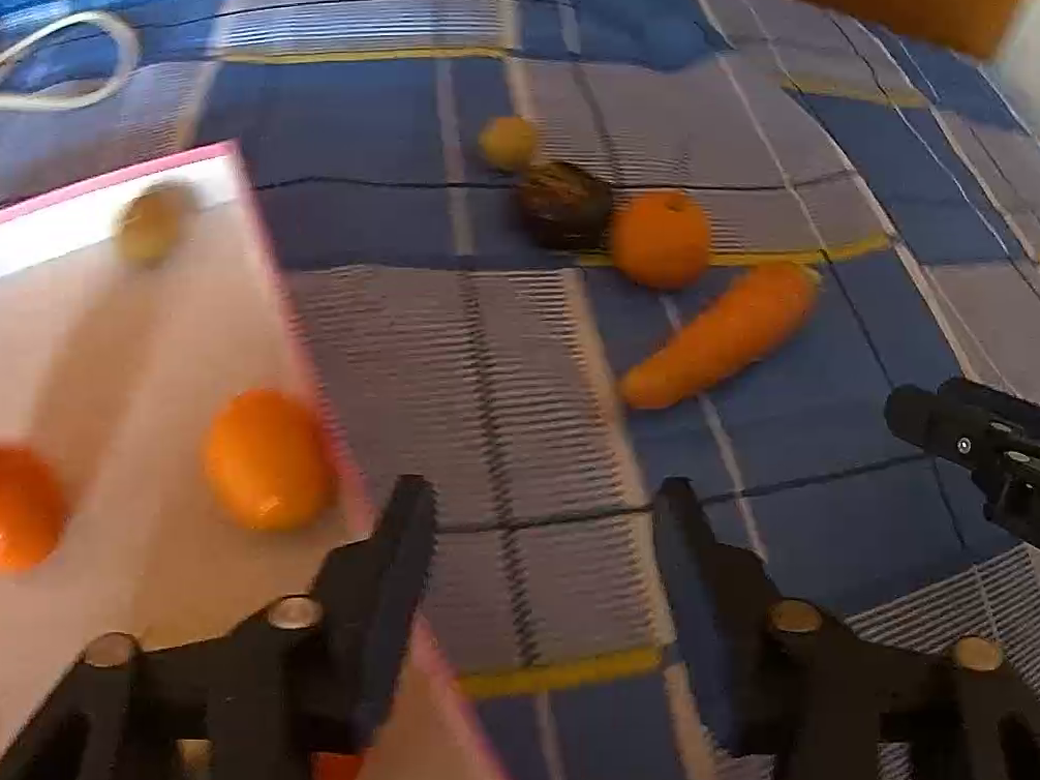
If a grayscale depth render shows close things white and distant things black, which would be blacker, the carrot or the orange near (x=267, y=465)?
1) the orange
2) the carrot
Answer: 2)
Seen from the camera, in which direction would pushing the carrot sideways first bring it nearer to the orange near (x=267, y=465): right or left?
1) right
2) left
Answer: 2)
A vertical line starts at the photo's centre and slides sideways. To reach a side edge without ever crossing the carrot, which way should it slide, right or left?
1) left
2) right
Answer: 1)
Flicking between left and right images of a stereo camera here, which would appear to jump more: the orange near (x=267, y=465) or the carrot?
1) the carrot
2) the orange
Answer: 2)
